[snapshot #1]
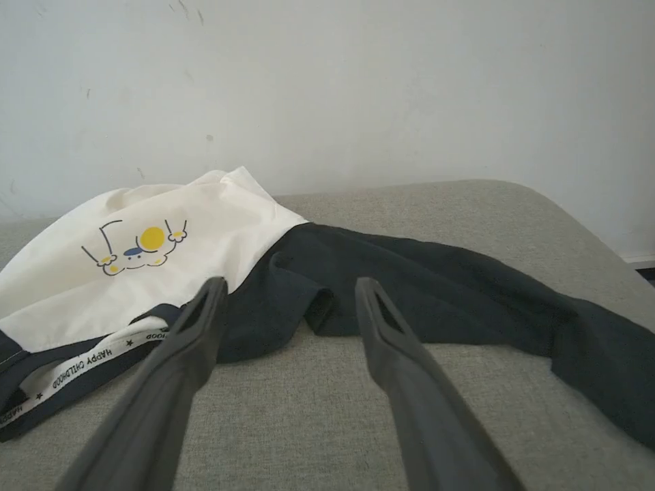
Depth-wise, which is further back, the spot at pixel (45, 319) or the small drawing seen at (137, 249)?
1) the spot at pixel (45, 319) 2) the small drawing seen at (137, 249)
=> 2
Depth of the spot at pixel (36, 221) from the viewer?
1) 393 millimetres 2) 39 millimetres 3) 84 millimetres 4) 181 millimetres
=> 1
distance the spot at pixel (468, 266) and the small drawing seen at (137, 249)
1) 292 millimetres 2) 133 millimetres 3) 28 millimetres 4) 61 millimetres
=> 1
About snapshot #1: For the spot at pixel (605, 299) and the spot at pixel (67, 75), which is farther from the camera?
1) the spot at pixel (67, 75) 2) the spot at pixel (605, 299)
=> 1
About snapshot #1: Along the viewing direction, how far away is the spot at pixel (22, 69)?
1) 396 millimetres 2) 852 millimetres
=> 1
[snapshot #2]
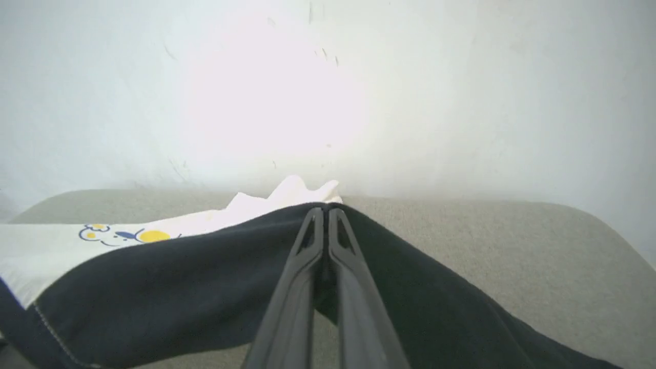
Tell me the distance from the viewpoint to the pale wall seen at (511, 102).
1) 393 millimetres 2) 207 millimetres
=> 1
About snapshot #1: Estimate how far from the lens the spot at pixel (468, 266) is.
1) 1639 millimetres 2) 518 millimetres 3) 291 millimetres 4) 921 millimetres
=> 3
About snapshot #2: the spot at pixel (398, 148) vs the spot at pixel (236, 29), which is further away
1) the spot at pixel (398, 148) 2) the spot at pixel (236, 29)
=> 1
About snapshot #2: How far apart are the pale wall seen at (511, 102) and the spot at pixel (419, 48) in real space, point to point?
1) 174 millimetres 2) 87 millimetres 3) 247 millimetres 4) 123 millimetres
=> 1
